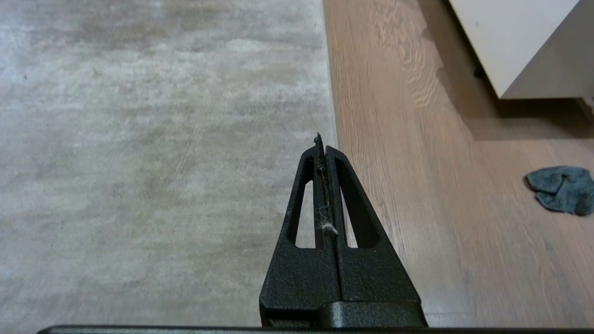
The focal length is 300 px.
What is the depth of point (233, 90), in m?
1.008
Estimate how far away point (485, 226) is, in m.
0.772
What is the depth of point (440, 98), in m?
1.005
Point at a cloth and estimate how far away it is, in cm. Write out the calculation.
Pixel: (562, 183)
Edge pixels: (559, 166), (559, 211)
Size in the image = 211 − 166 = 45 px
Physical size ≈ 12.0 cm
Depth = focal length × physical size ÷ size in the image = 300 × 12.0 ÷ 45 = 80.0 cm
